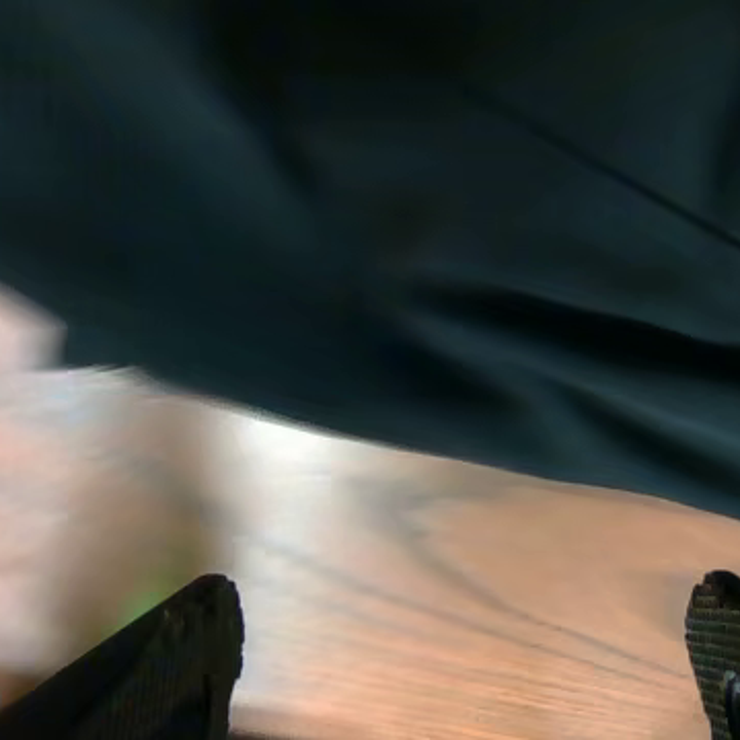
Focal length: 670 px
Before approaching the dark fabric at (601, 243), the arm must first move 0.029 m right and 0.034 m up.
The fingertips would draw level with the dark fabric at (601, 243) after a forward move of 0.070 m.
